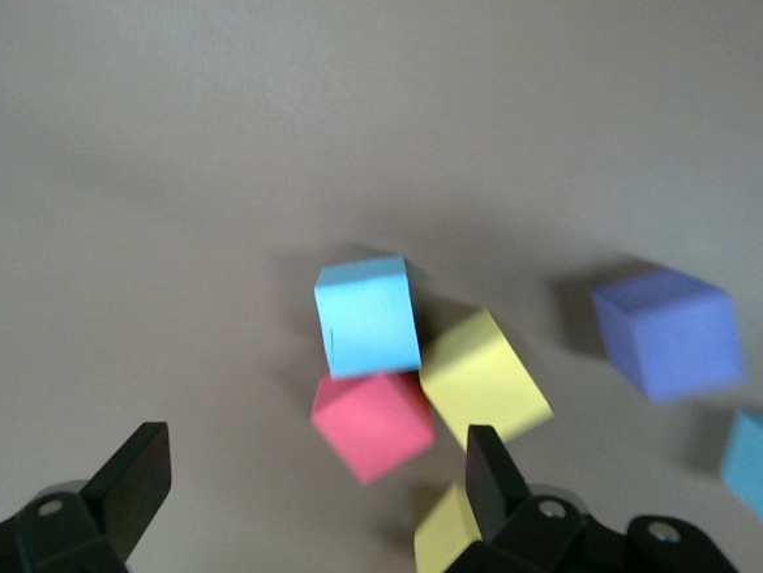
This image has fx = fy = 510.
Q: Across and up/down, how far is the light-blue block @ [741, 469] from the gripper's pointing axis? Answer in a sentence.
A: The alignment correction needed for the light-blue block @ [741, 469] in the end effector's frame is 0.305m to the right and 0.110m down.
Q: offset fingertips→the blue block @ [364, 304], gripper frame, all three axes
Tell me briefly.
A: Roughly 0.019m to the right, 0.024m up and 0.156m forward.
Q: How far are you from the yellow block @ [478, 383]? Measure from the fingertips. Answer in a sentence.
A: The gap is 0.185m.
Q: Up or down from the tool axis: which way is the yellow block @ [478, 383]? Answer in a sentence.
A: In the gripper's frame, the vertical direction toward the yellow block @ [478, 383] is down.
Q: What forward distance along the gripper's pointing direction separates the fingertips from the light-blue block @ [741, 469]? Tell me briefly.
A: 0.206m.
